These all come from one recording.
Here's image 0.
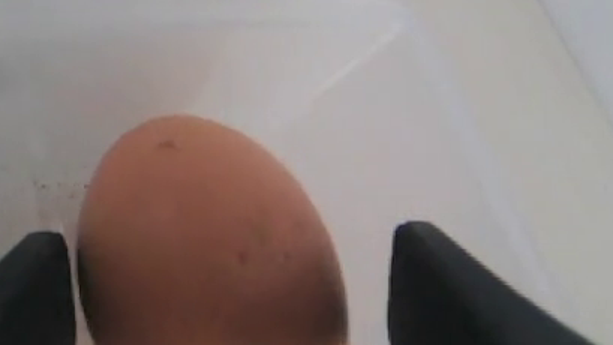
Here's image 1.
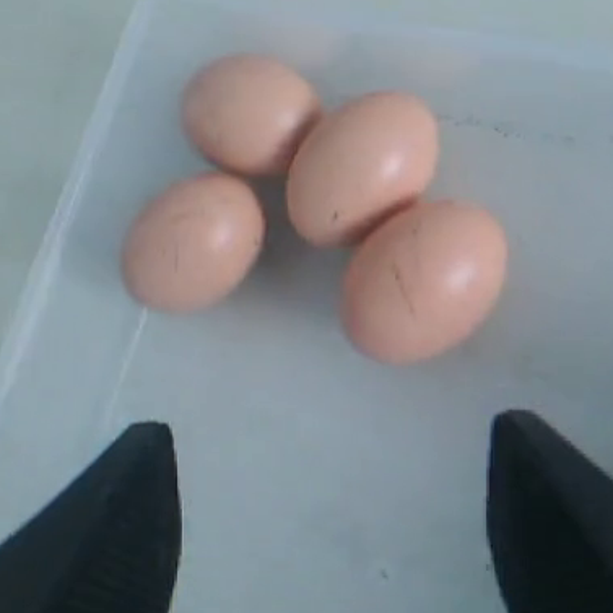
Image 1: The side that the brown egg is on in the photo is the right.
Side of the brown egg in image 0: left.
